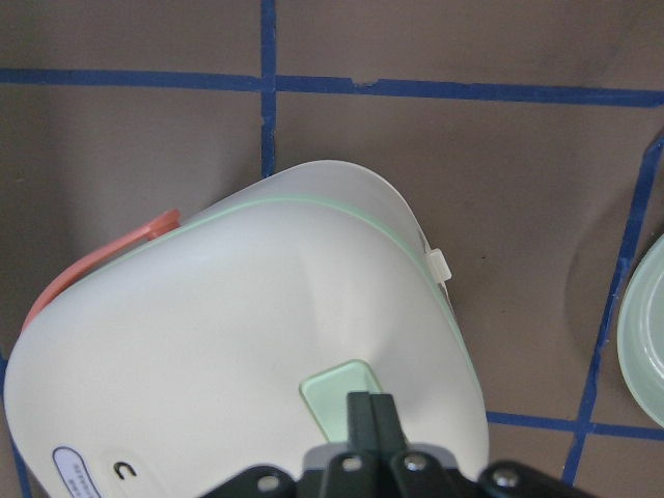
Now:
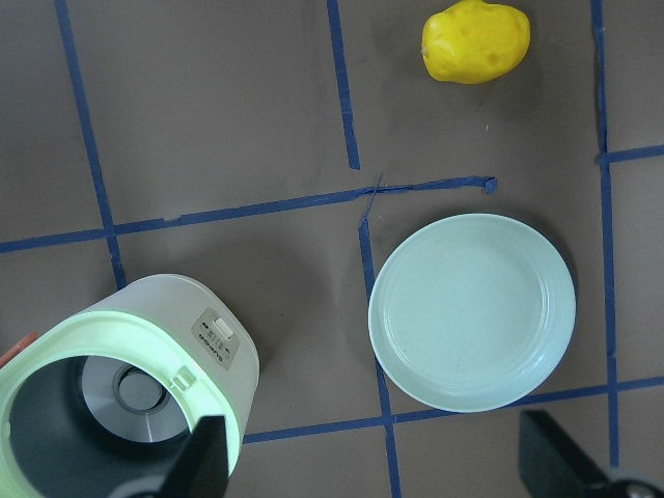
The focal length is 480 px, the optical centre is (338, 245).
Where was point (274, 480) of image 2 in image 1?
hidden
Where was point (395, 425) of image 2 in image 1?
[589, 436]
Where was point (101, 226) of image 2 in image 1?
[257, 73]
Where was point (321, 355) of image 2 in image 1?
[520, 324]
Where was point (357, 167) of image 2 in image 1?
out of view
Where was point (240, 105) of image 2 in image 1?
out of view
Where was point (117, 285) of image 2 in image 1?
[262, 166]
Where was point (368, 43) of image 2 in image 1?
out of view
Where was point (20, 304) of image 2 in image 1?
[124, 165]
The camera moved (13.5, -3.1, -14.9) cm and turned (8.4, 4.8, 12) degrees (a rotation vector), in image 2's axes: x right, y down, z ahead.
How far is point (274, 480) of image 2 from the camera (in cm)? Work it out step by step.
In image 1: hidden, so can't triangulate
Depth ≈ 52.1 cm
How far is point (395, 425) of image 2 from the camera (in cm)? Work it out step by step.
In image 1: (589, 436)
Lens distortion: small
With the camera's turn undone = (589, 436) rotated by (-8.4, -4.8, -12) degrees = (595, 457)
Shift in x = 595 − 395 = 200 px
Pixels from centre = 595 − 338 = 257 px
Depth = (focal length × move right − pixels from centre × move ahead) ÷ shift = (480 × 13.5 − 257 × (-14.9)) ÷ 200 = (6480 − (-3829.3)) ÷ 200 = 10309.3 ÷ 200 = 51.5 cm
